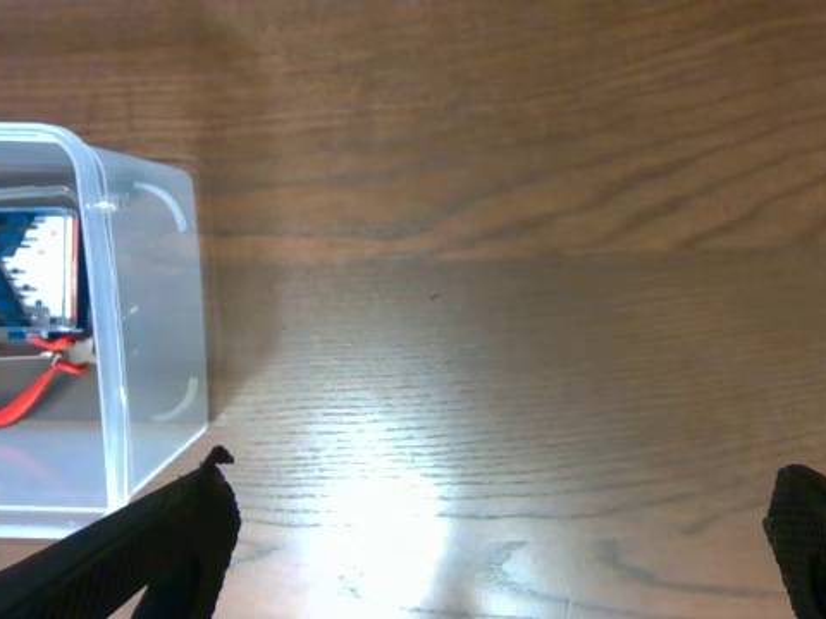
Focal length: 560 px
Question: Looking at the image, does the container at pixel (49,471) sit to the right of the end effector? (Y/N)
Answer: N

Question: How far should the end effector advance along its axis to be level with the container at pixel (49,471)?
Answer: 20.5 centimeters

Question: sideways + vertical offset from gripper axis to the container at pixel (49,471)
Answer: left: 29.0 centimeters, down: 17.3 centimeters

